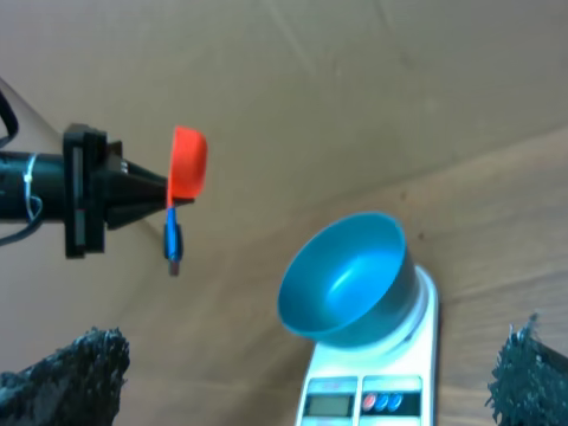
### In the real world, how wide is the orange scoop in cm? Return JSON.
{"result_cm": 2.9}

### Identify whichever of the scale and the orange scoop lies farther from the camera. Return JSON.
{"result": "scale"}

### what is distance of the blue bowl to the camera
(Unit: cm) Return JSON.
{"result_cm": 48.1}

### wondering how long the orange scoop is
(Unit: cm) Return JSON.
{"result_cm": 6.0}

